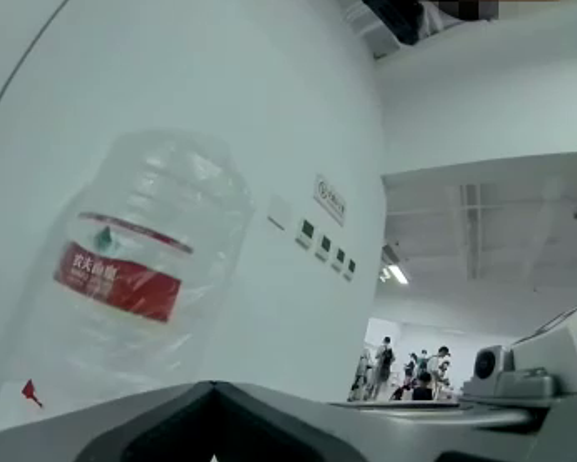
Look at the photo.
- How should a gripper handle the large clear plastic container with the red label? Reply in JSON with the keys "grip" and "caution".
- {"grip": "gentle and steady", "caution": "the thin plastic may dent or slip if squeezed too hard"}
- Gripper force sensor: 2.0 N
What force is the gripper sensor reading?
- 2.0 N
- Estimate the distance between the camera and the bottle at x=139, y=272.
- About 0.236 metres.
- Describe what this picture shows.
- A large clear plastic bottle with a red label stands in front of a white wall with a row of small panels, while several people are visible in the bright room beyond.
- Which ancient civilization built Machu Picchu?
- The Inca built Machu Picchu in the 15th century.
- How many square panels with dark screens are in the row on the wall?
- Four
